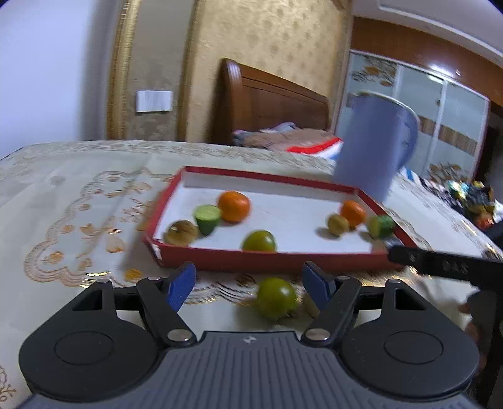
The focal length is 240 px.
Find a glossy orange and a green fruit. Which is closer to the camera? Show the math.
Glossy orange: at (233, 203), depth ≈ 28.6 cm
Green fruit: at (276, 297), depth ≈ 16.9 cm
Compare the depths: 16.9 < 28.6
Answer: green fruit
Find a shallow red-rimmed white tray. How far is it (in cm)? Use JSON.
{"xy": [292, 208], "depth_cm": 35.9}
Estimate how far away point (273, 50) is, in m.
1.423
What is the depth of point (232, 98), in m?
1.146
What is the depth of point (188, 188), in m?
0.357
